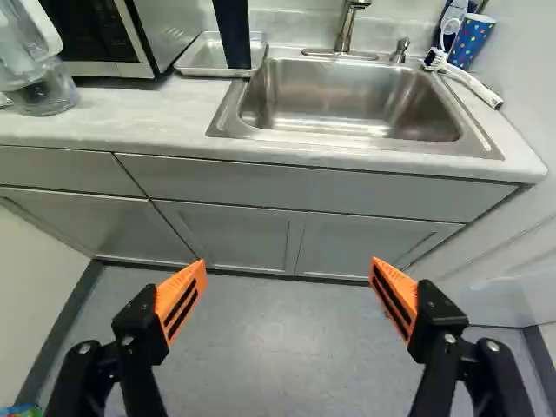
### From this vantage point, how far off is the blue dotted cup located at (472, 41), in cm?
approximately 56.9cm

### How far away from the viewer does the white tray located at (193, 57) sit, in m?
approximately 0.601m

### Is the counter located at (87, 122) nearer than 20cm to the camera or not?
no

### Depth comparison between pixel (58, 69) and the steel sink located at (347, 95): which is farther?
the steel sink located at (347, 95)

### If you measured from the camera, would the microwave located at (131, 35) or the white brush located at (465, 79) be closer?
the microwave

